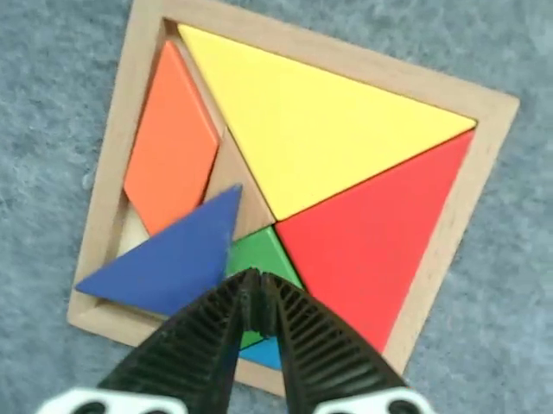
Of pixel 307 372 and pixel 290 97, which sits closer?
pixel 307 372

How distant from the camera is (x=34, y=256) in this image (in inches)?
5.81

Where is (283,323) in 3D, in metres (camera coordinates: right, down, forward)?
(-0.001, 0.030, 0.099)

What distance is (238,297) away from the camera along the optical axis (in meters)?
0.11

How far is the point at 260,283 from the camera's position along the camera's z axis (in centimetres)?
12.0

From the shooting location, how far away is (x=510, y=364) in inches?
5.50

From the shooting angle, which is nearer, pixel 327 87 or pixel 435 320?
pixel 327 87

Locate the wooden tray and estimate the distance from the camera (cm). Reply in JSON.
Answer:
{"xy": [346, 65], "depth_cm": 11.7}

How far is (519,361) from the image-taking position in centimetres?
13.9

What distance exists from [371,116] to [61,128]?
0.11 m

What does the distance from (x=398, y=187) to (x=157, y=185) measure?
0.08 metres

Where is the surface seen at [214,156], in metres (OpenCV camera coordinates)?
(-0.024, -0.017, 0.127)

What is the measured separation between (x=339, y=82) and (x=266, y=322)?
0.244 feet

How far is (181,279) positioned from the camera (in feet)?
0.43

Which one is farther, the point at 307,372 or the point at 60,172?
the point at 60,172

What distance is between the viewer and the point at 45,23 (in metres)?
0.13

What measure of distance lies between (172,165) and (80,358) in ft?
0.29

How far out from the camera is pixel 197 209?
0.12 meters
